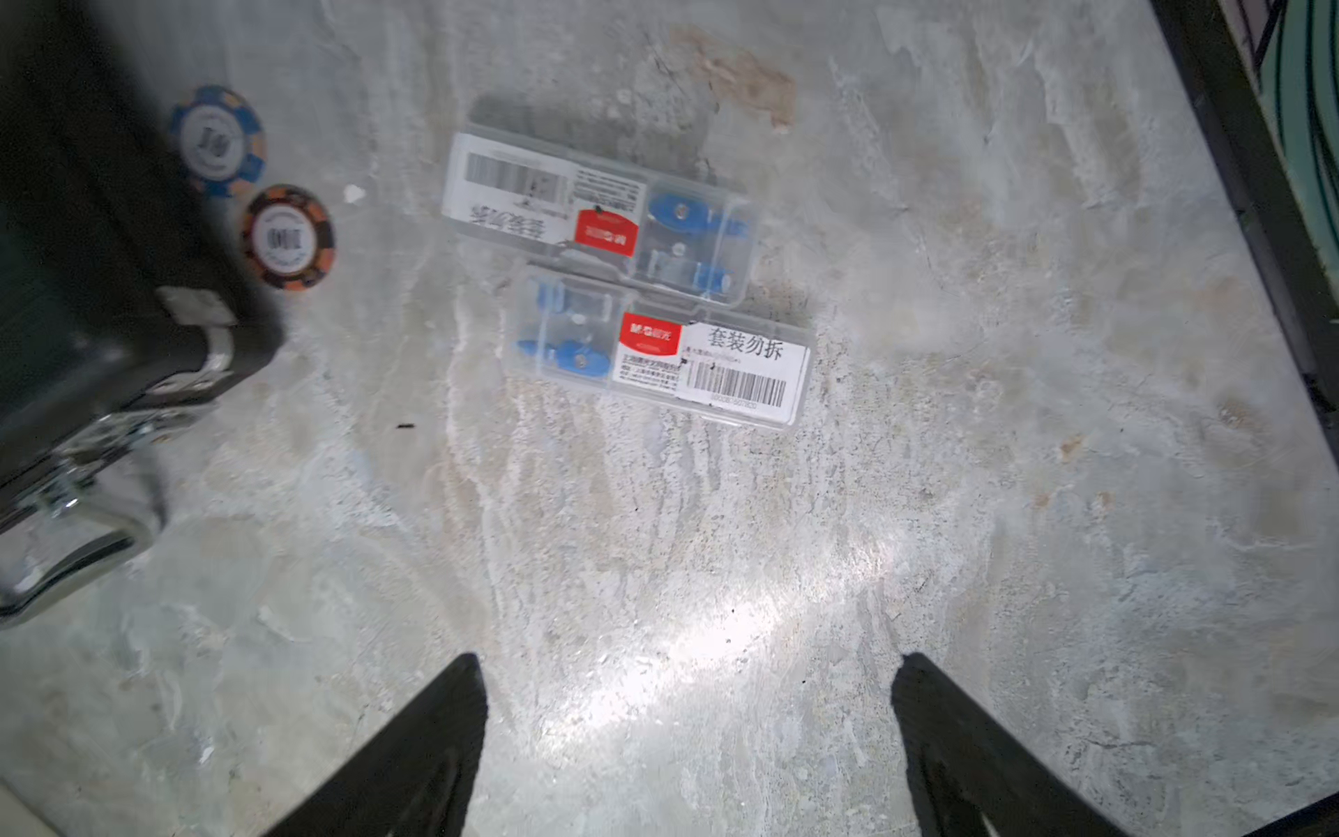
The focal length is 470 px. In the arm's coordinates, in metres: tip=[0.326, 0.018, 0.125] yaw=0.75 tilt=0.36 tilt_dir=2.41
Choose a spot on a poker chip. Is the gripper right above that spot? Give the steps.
Poker chip: at (286, 222)
Spot straight below the gripper: (689, 502)
Error right in the picture ≈ -0.177 m
Error up in the picture ≈ 0.114 m
Picture right, in the arm's axes = (cos(yaw), sin(yaw)) = (cos(0.75), sin(0.75)) = (0.732, 0.682)
Picture up, in the arm's axes = (-sin(yaw), cos(yaw)) = (-0.682, 0.732)
Move = error right × picture right + error up × picture up = -0.177 × (0.732, 0.682) + 0.114 × (-0.682, 0.732) = (-0.207, -0.037) m
New position = tip + move = (0.326, 0.018) + (-0.207, -0.037) = (0.119, -0.019) m
Length of the move = √((-0.207)² + (-0.037)²) = 0.210 m
Lined up (within 0.02 m)? 0.210 ≥ 0.02, so no
